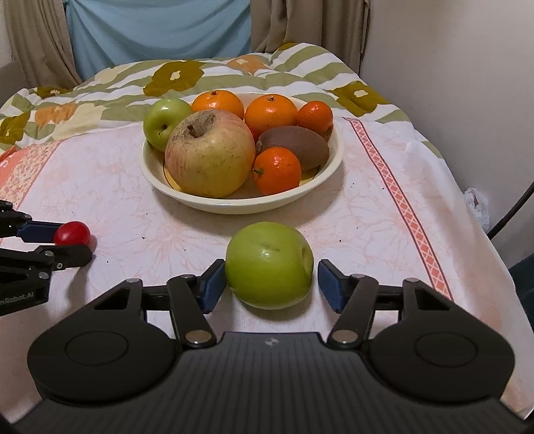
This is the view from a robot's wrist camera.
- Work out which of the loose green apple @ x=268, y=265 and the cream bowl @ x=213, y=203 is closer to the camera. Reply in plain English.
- The loose green apple @ x=268, y=265 and the cream bowl @ x=213, y=203 differ in depth, and the closer of them is the loose green apple.
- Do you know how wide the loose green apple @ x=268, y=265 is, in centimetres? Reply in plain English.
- The loose green apple @ x=268, y=265 is approximately 4.5 centimetres in width.
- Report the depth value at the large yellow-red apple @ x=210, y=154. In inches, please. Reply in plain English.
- The camera is separated from the large yellow-red apple @ x=210, y=154 by 6.4 inches.
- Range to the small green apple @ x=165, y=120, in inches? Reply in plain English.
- Measured from the camera, the small green apple @ x=165, y=120 is 7.9 inches away.
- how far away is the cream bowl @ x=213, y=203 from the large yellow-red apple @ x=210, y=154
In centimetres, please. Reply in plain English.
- The distance of the large yellow-red apple @ x=210, y=154 from the cream bowl @ x=213, y=203 is about 3.4 centimetres.
